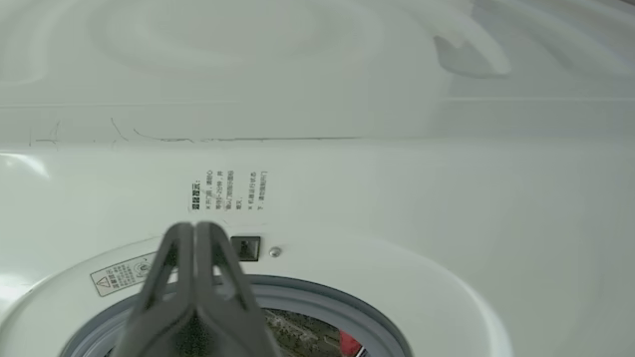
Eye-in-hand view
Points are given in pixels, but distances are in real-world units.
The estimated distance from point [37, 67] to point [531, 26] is 47.5 centimeters.
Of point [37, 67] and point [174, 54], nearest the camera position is point [37, 67].
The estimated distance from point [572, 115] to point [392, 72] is 12.1 centimeters.
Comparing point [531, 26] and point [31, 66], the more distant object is point [531, 26].
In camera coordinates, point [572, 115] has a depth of 36.9 centimeters.
